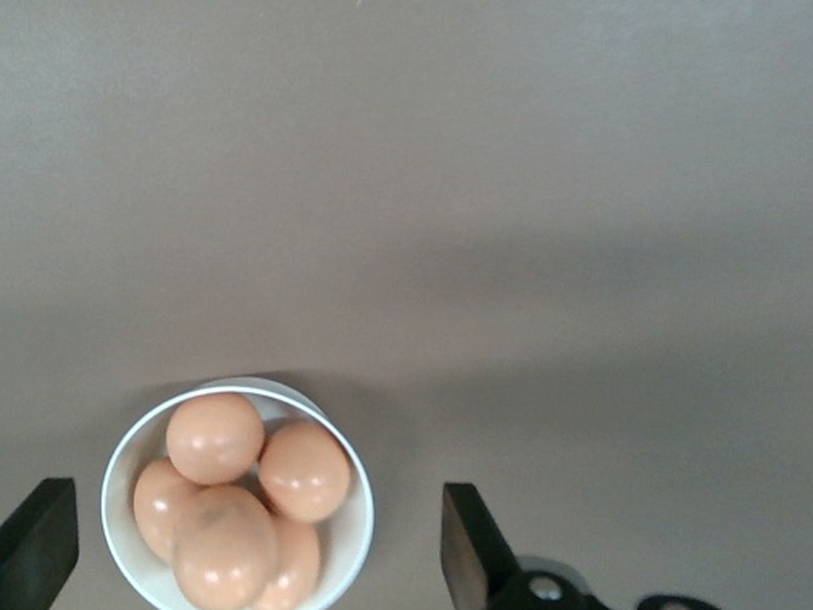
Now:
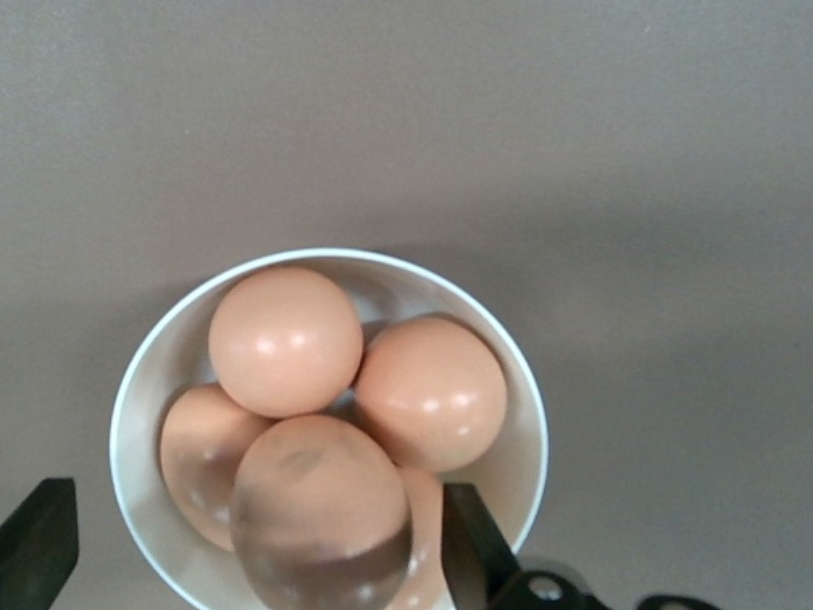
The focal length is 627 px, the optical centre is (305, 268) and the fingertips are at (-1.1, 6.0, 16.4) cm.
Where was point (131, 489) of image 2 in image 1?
[113, 524]
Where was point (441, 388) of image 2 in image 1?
[303, 474]
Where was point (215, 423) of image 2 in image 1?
[167, 485]
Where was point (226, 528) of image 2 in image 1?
[170, 552]
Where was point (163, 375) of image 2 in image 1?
[138, 452]
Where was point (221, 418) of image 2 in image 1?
[172, 483]
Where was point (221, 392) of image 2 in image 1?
[172, 466]
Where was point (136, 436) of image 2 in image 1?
[118, 490]
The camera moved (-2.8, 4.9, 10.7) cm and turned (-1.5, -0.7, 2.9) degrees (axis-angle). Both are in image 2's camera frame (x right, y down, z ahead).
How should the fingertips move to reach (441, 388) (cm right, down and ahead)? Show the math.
Same point in image 1: (303, 474)
Lens distortion: small
With the camera's turn undone = (303, 474) rotated by (1.5, 0.7, -2.9) degrees = (321, 456)
Shift in x = 321 - 441 = -120 px
Pixels from centre = 321 - 305 = 16 px
Depth = (focal length · move right - pixels from centre · move ahead) / shift = (627 · (-2.8) - 16 · 10.7) / (-120) = (-1755.6 - 171.2) / (-120) = -1926.8 / (-120) = 16.1 cm
Right of the camera = (x - centre x) · depth / focal length = (441 - 305) · 16.1 / 627 = 3.5 cm
Down from the camera = (y - centre y) · depth / focal length = (388 - 268) · 16.1 / 627 = 3.1 cm
From the fingertips = (right, down, depth) - fingertips = (3.5, 3.1, 16.1) - (-1.1, 6.0, 16.4) = (4.6, -2.9, -0.3) cm
Would closing now pinch that exact spot? no
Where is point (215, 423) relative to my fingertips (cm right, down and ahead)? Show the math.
Same point in image 1: (167, 485)
Lens distortion: small
With the camera's turn undone = (167, 485) rotated by (1.5, 0.7, -2.9) degrees = (187, 473)
Shift in y = 473 - 423 = 50 px
Pixels from centre = 473 - 268 = 205 px
Depth = (focal length · move down - pixels from centre · move ahead) / shift = (627 · 4.9 - 205 · 10.7) / 50 = (3072.3 - 2193.5) / 50 = 878.8 / 50 = 17.6 cm
Right of the camera = (x - centre x) · depth / focal length = (215 - 305) · 17.6 / 627 = -2.5 cm
Down from the camera = (y - centre y) · depth / focal length = (423 - 268) · 17.6 / 627 = 4.4 cm
From the fingertips = (right, down, depth) - fingertips = (-2.5, 4.4, 17.6) - (-1.1, 6.0, 16.4) = (-1.4, -1.6, 1.2) cm
Would closing now pinch that exact spot? maybe
